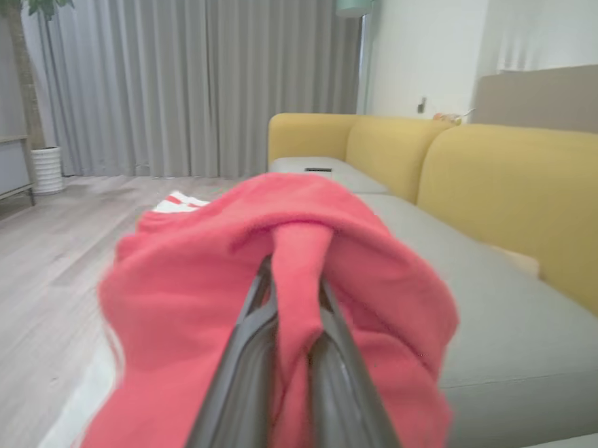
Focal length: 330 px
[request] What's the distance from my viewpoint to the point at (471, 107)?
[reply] 1.67 m
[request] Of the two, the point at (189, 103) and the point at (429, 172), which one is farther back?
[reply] The point at (189, 103)
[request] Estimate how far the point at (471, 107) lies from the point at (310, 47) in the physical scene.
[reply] 2.14 m
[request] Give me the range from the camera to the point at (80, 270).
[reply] 1.47 m
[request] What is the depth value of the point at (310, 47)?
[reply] 3.31 m
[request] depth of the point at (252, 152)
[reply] 3.56 m
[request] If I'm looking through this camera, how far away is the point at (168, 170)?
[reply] 3.49 m
